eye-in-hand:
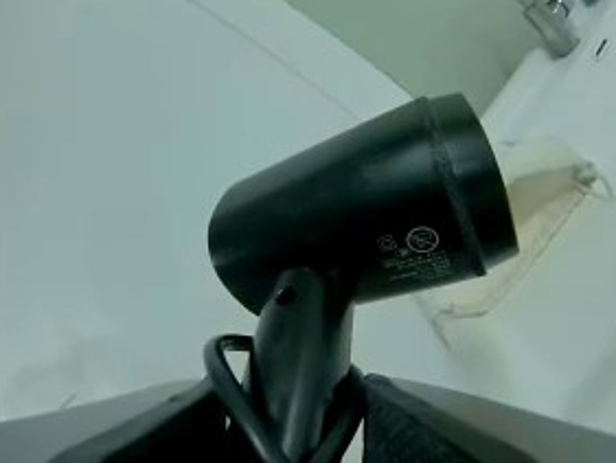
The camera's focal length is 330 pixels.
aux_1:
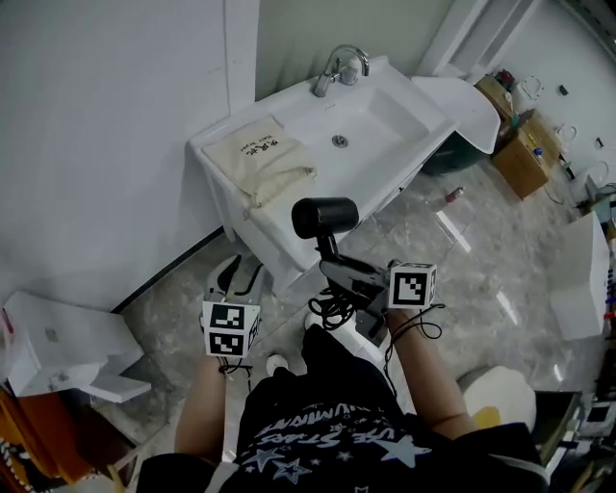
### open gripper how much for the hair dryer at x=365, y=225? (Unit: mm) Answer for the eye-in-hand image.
61

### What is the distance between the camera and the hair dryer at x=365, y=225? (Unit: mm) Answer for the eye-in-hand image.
109

